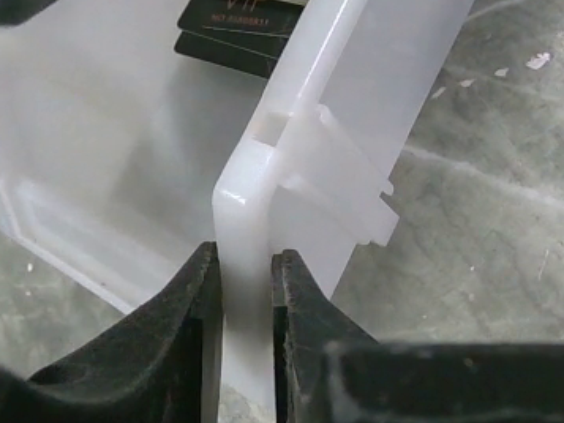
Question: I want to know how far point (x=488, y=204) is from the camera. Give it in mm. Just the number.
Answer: 181

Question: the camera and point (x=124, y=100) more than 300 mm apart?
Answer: no

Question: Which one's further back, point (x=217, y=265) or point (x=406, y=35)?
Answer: point (x=406, y=35)

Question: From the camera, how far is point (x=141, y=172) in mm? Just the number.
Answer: 230

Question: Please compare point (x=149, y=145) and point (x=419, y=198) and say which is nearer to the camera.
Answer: point (x=419, y=198)

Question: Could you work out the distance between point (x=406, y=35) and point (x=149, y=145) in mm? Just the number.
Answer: 107

